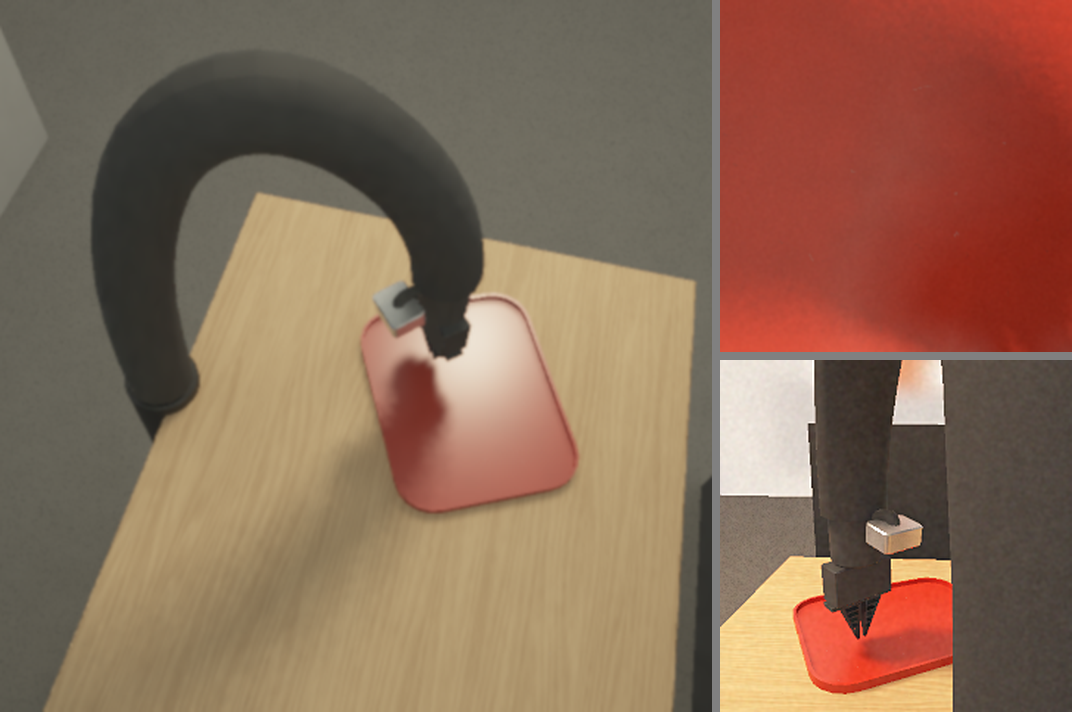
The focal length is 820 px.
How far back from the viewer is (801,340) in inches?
6.14

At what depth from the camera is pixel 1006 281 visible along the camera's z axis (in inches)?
5.85

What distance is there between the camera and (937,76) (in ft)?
0.48

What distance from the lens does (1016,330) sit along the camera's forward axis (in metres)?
0.15

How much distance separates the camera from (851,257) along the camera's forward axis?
0.15 m
